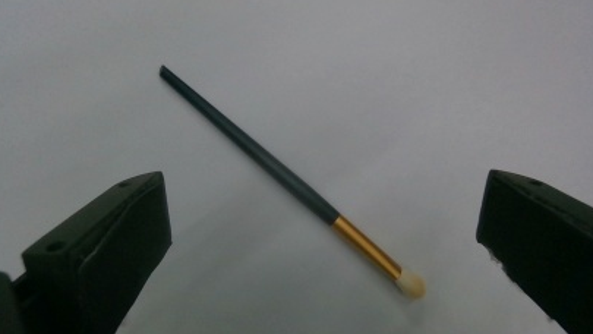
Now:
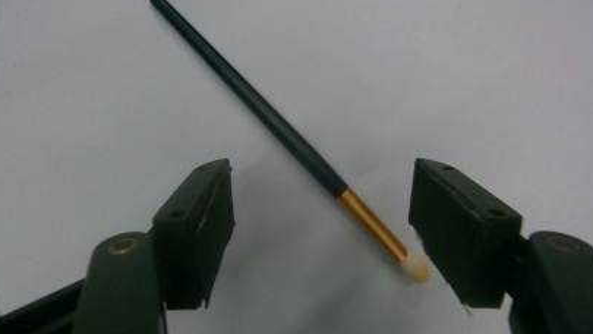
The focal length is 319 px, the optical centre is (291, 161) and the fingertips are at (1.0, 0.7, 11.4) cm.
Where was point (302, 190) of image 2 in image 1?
[293, 218]
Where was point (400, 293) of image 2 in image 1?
[401, 311]
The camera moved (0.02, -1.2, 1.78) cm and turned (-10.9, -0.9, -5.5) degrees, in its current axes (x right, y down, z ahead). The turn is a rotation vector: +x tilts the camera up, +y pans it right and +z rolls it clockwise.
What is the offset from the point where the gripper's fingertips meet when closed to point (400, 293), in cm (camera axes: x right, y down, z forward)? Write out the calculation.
Match in image 1: (401, 311)
Lens distortion: small
Corrected for the turn = (401, 311) rotated by (10.9, 0.9, 5.5) degrees = (388, 252)
Disparity in y = 252 - 293 = -41 px
Pixels from centre = 252 - 161 = 91 px
Depth = (focal length * move down - pixels from centre * move ahead) / disparity = (319 * (-1.2) - 91 * 1.78) / (-41) = (-382.8 - 161.98) / (-41) = -544.78 / (-41) = 13.3 cm
Right of the camera = (x - centre x) * depth / focal length = (400 - 291) * 13.3 / 319 = 4.5 cm
Down from the camera = (y - centre y) * depth / focal length = (293 - 161) * 13.3 / 319 = 5.5 cm
From the fingertips = (right, down, depth) - fingertips = (4.5, 5.5, 13.3) - (1.0, 0.7, 11.4) = (3.5, 4.8, 1.9) cm
Between the fingers? no
